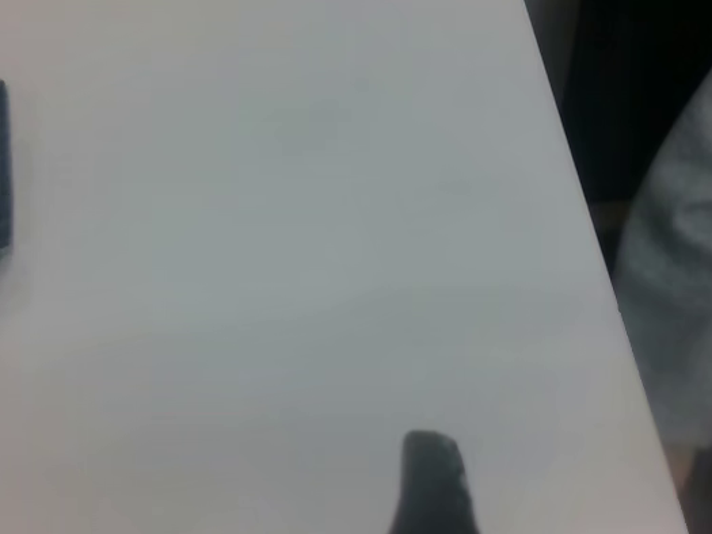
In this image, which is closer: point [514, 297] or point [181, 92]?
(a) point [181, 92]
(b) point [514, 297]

b

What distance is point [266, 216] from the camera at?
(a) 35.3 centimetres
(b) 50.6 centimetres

b

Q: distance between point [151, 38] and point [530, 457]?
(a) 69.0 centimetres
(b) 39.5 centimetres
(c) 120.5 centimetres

b

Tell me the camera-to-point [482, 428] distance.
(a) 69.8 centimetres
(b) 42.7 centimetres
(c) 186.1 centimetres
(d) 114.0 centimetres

b

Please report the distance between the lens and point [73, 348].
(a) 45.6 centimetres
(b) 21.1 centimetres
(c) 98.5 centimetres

a

